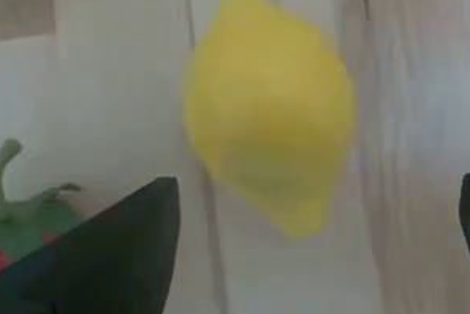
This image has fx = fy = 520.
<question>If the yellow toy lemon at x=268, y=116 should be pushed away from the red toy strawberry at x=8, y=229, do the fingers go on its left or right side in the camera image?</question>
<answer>left</answer>
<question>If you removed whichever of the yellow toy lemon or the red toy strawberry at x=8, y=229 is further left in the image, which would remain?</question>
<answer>the yellow toy lemon</answer>
